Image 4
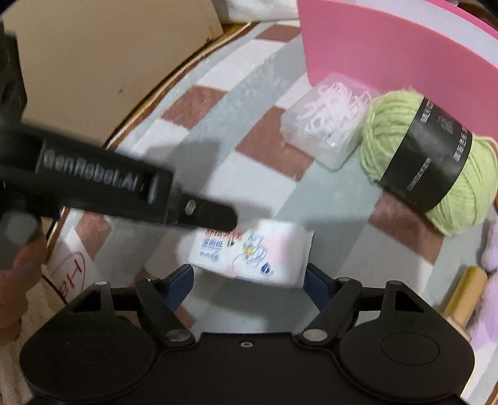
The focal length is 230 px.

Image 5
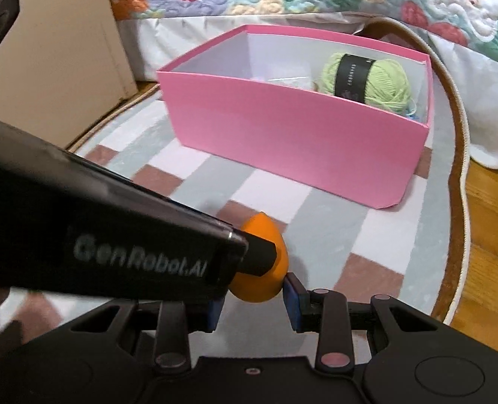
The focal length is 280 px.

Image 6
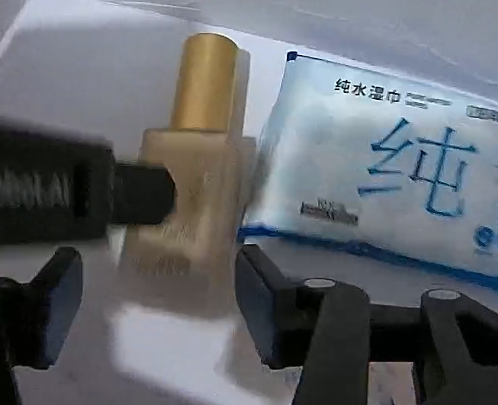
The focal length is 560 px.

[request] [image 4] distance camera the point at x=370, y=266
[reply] 0.15 m
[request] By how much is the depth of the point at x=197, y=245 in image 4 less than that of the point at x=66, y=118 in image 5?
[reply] 0.23 m
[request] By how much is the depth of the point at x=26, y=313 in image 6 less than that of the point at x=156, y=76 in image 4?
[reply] 0.20 m
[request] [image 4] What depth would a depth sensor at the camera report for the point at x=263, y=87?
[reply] 0.24 m
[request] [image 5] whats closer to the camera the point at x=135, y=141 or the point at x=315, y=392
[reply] the point at x=315, y=392
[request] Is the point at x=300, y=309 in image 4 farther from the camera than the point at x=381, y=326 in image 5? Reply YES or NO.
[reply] YES
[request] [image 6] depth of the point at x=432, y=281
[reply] 0.20 m
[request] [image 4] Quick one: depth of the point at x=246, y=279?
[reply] 0.14 m
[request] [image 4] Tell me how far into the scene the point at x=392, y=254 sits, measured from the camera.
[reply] 0.14 m
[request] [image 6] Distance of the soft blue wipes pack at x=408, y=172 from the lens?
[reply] 0.20 m
